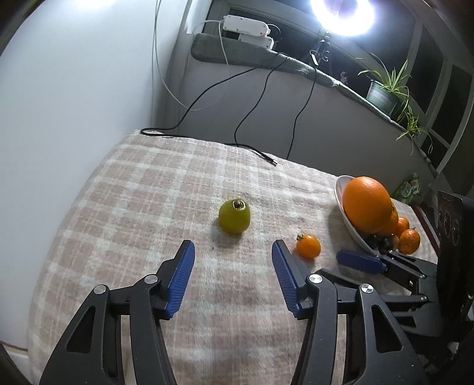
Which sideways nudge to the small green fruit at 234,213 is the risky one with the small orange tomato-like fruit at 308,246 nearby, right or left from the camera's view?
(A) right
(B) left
A
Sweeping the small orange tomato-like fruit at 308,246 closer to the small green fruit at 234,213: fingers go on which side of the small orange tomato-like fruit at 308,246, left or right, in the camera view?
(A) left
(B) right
B
